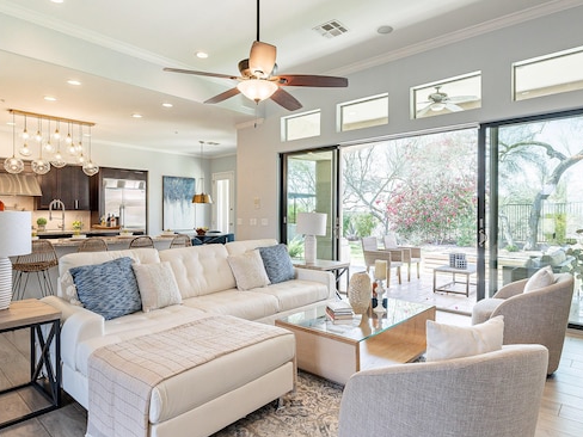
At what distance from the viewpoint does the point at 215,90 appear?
5.77 m

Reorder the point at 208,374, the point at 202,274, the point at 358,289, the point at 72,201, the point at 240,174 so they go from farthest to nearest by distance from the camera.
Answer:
1. the point at 72,201
2. the point at 240,174
3. the point at 202,274
4. the point at 358,289
5. the point at 208,374

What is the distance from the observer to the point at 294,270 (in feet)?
14.3

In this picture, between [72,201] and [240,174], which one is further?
[72,201]

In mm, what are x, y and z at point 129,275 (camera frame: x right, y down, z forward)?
(-1259, 441, 2893)

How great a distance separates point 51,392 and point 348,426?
7.11 feet

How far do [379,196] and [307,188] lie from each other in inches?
147

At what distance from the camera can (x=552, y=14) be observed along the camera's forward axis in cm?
374

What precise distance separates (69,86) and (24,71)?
57 centimetres

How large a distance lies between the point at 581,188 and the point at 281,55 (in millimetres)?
3793

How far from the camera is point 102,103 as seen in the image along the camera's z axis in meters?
5.61

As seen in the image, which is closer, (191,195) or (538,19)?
(538,19)

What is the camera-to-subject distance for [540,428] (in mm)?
2158

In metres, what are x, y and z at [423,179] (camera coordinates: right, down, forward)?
(3.14, -0.92, 8.81)

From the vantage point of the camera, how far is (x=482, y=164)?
4.28 meters

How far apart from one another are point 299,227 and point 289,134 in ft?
7.06

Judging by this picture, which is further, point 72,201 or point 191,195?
point 191,195

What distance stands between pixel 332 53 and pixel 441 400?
183 inches

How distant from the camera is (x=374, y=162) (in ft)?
30.1

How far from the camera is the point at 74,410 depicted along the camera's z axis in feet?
7.61

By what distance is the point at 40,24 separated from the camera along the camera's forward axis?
4.02 m

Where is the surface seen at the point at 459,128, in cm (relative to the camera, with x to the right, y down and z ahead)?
(201, -108, 444)

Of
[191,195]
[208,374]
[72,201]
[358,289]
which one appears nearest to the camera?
[208,374]
